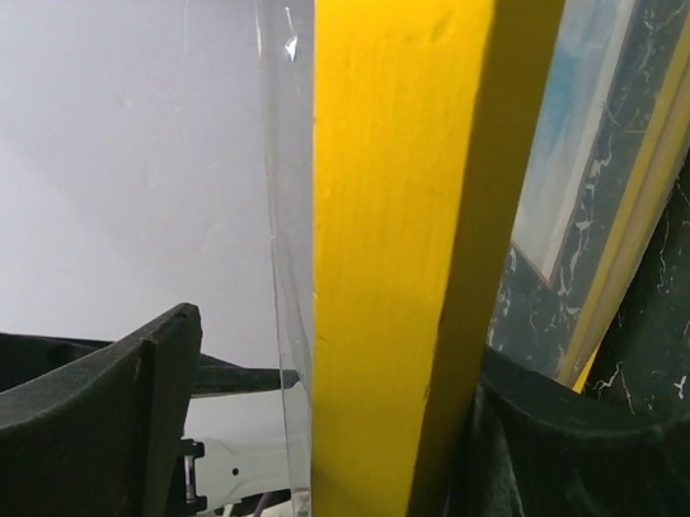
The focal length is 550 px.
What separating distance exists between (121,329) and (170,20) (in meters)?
0.455

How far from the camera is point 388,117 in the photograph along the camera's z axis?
69mm

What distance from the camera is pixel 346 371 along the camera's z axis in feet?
0.298

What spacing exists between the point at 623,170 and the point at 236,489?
1.427ft

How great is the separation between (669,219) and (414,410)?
0.333 m

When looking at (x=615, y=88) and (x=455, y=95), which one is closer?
(x=455, y=95)

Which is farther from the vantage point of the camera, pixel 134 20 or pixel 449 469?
pixel 134 20

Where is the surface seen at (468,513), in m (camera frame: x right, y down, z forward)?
(0.021, 0.044, 0.096)

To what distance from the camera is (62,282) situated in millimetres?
798

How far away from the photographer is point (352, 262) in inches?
3.21

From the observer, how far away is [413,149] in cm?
6.9

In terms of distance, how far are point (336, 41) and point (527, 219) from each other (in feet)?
1.586

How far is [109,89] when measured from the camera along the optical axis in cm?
72.6

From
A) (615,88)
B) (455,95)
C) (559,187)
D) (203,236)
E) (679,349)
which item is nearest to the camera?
(455,95)

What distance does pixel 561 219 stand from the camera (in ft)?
1.535

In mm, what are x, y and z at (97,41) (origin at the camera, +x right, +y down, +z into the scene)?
(-324, -284, 704)

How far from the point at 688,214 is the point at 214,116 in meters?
0.603

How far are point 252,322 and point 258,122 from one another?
0.311 metres

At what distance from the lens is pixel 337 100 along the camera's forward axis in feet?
0.237

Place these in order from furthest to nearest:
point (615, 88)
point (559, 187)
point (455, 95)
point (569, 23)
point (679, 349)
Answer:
1. point (559, 187)
2. point (569, 23)
3. point (615, 88)
4. point (679, 349)
5. point (455, 95)

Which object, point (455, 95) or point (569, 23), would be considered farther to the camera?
point (569, 23)

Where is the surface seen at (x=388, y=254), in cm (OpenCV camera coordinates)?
(0.6, -0.1, 7.8)

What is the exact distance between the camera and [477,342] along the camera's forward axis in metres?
0.085
